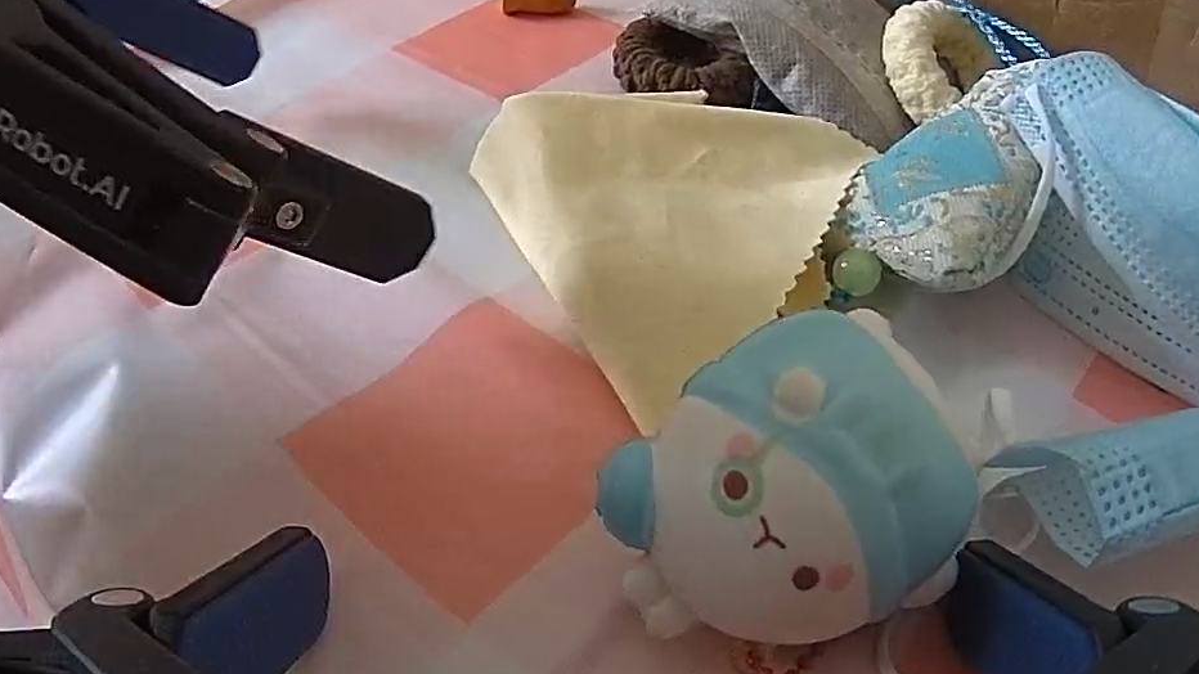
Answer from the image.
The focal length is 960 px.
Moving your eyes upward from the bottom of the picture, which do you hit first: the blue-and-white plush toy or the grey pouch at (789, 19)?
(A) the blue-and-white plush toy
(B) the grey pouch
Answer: (A)
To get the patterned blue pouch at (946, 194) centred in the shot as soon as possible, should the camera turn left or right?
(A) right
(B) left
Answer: (A)
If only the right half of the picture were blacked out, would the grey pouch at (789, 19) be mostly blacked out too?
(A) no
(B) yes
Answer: (B)
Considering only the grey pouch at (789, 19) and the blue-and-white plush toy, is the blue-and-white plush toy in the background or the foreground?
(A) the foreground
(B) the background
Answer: (A)
